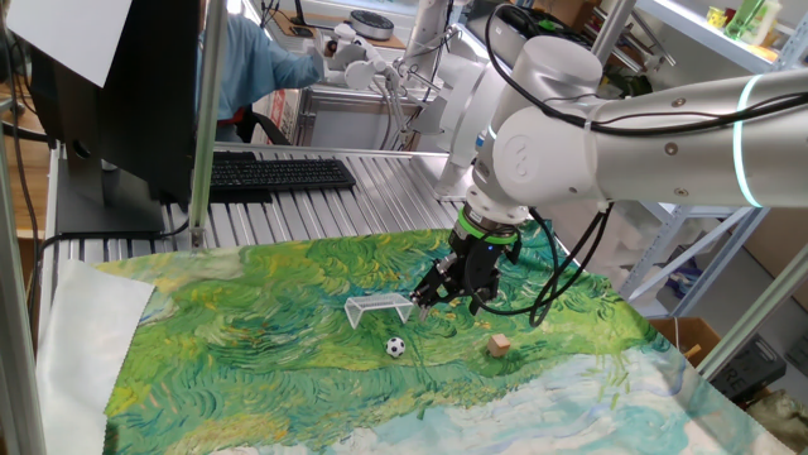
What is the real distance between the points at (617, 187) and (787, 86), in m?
0.14
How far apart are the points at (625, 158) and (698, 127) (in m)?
0.06
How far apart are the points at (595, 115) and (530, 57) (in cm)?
18.5
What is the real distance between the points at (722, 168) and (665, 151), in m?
0.04
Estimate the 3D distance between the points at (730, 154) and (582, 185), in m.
0.13
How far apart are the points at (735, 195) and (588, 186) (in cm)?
11.8
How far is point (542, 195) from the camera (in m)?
0.55
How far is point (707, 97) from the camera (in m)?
0.43
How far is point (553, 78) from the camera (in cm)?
62.9
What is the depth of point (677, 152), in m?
0.44
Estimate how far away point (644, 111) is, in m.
0.47
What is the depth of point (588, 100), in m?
0.59
